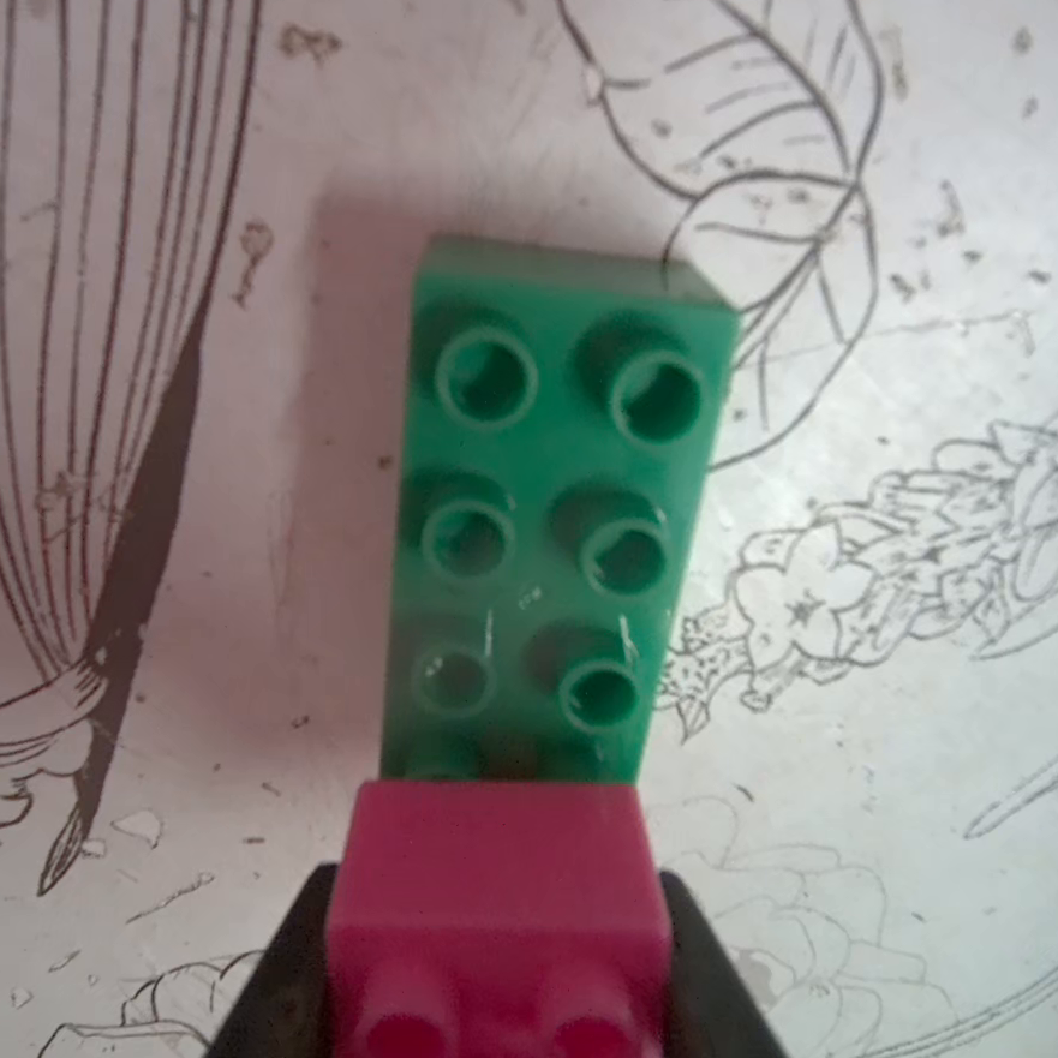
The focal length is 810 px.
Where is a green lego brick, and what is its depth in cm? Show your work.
Position in the image: (573, 357)
Edges: (400, 505), (693, 530)
Size in the image = sqrt((693 - 400)^2 + (530 - 505)^2) = 294 px
Actual size ≈ 3.0 cm
Distance = focal length * actual size / size in the image = 810 * 3.0 / 294 = 8.3 cm
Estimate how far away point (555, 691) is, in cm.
9.1
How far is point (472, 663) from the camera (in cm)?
8.9
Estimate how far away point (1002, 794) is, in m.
0.124
